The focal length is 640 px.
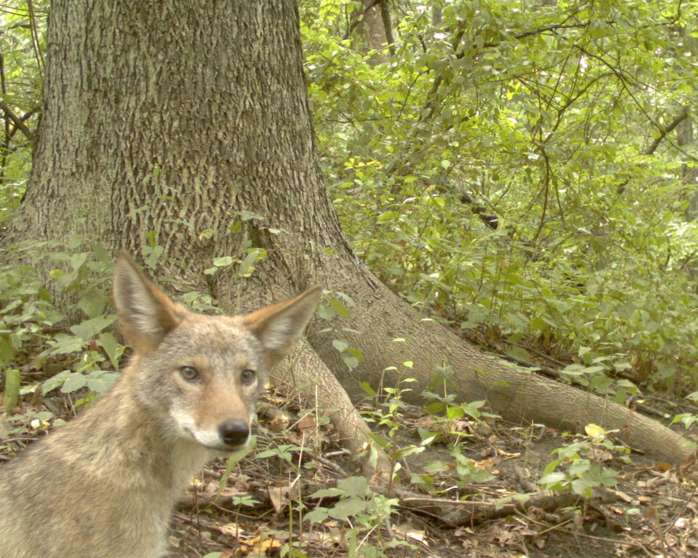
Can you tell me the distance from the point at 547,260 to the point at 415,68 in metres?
3.22

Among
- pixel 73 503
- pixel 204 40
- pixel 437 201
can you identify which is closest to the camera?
pixel 73 503

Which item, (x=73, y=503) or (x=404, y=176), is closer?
(x=73, y=503)

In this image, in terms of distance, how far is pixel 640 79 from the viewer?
33.6ft

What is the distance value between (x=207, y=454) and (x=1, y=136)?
6.93 metres

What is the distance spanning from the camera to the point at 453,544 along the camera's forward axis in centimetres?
418

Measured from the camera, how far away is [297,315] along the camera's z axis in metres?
3.60

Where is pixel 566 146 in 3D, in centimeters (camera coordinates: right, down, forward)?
(271, -165, 793)

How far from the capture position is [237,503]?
3682mm

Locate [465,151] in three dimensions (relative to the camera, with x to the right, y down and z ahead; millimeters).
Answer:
(1522, -1668, 8312)

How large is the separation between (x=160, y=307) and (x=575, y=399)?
4.37m

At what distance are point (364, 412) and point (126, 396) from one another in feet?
6.89

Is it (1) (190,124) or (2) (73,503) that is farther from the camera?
(1) (190,124)

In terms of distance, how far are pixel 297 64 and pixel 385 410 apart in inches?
127

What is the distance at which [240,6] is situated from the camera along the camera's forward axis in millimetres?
5336

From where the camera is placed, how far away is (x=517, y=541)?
4230 millimetres

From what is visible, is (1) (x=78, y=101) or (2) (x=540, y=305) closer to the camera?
(1) (x=78, y=101)

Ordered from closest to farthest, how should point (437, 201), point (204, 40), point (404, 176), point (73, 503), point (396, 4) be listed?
1. point (73, 503)
2. point (204, 40)
3. point (437, 201)
4. point (404, 176)
5. point (396, 4)

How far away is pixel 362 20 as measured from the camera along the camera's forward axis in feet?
34.4

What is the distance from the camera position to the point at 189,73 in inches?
205

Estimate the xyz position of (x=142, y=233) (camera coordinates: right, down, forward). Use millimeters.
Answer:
(-1701, -371, 5234)

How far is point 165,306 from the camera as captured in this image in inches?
128

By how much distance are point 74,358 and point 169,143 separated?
1885 mm
